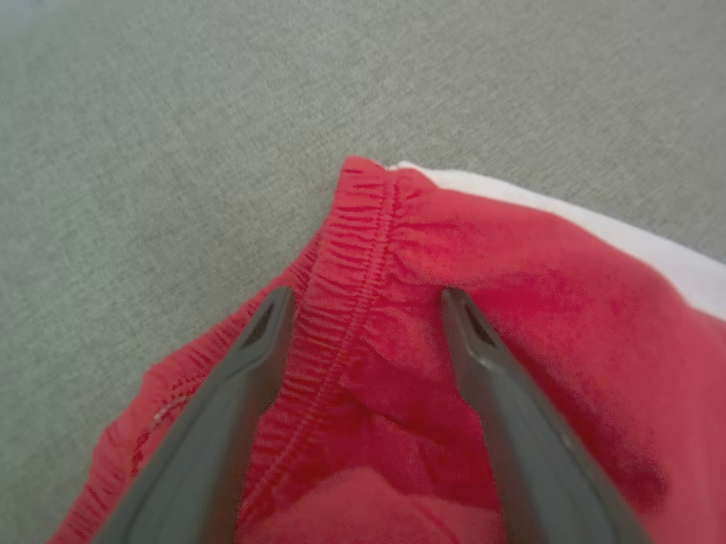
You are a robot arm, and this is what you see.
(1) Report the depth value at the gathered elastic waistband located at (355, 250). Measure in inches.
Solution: The gathered elastic waistband located at (355, 250) sits about 4.2 in away.
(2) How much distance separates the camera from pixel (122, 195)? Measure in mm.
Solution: 113 mm from the camera.
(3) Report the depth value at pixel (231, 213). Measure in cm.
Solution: Depth: 11.6 cm.
